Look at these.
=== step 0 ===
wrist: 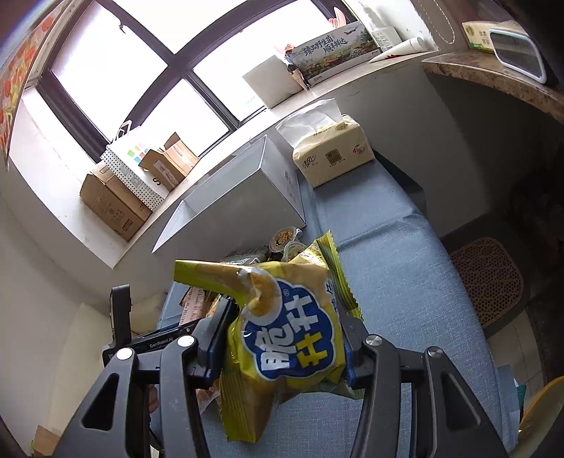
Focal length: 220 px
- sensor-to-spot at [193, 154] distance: 995 mm
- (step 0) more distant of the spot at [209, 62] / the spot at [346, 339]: the spot at [209, 62]
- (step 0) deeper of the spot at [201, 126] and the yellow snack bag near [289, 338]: the spot at [201, 126]
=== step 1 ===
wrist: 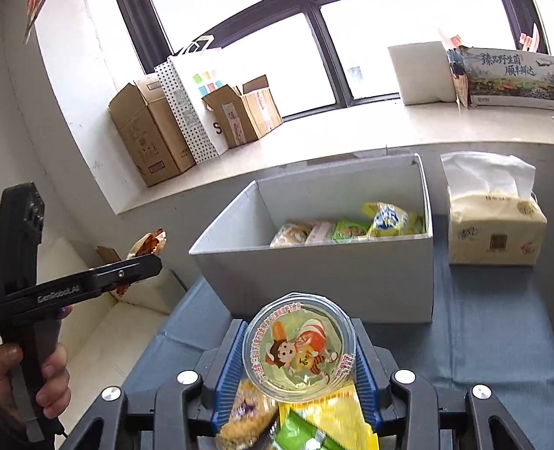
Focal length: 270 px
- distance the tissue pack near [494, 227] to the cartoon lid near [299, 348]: 287 mm
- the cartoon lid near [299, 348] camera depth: 99 mm
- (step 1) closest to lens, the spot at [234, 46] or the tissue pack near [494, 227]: the tissue pack near [494, 227]
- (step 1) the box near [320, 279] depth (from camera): 268 mm
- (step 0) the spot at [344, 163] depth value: 357 mm
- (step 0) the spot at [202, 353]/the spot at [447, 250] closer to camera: the spot at [202, 353]
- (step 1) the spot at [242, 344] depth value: 102 mm
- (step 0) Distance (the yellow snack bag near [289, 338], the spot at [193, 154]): 1135 mm
